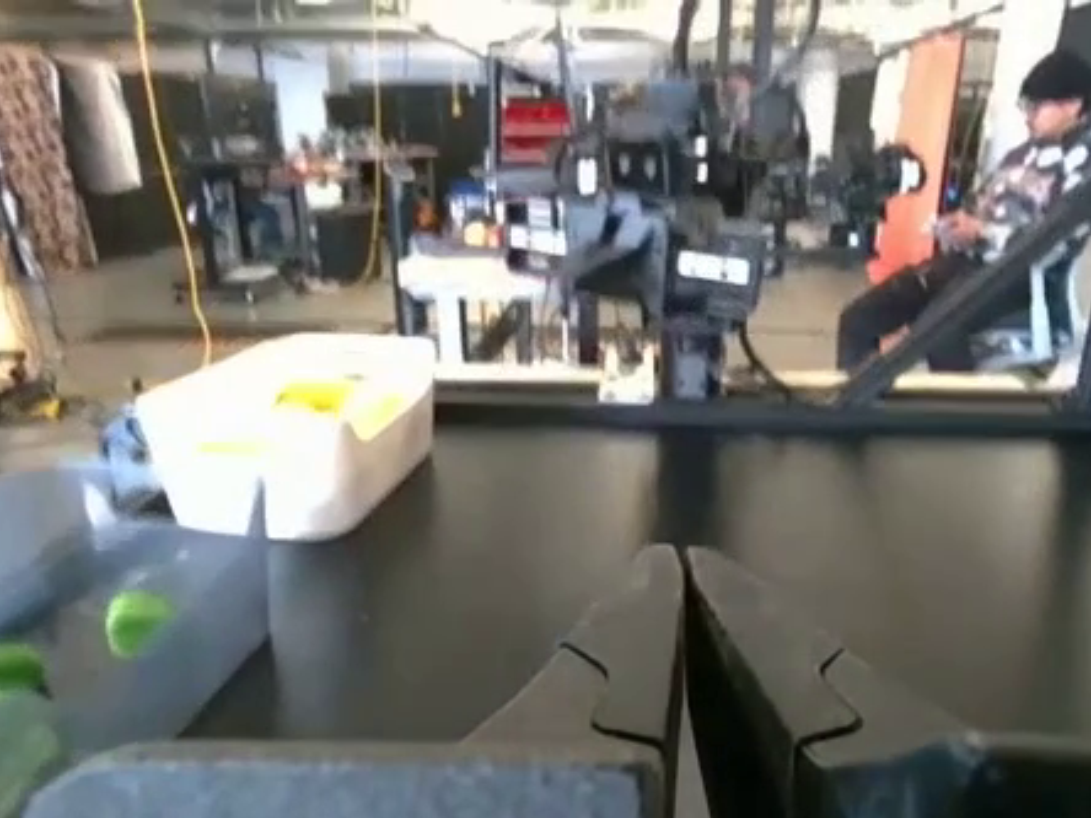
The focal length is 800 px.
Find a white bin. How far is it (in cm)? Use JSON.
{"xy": [234, 443], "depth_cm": 48.4}
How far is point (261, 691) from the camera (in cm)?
35.7
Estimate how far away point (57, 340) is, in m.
3.837
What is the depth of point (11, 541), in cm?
39.3
